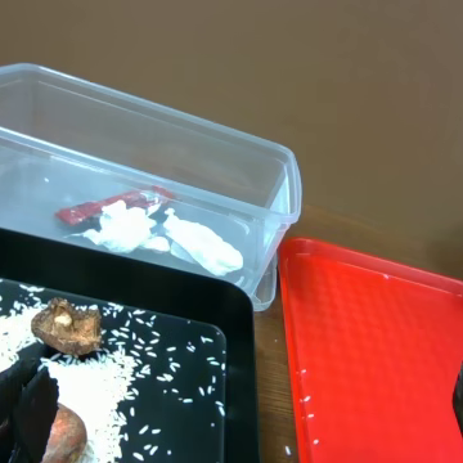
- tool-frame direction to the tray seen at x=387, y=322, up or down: Down.
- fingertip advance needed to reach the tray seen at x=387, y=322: 277 mm.
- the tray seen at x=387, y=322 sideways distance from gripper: Right by 133 mm.
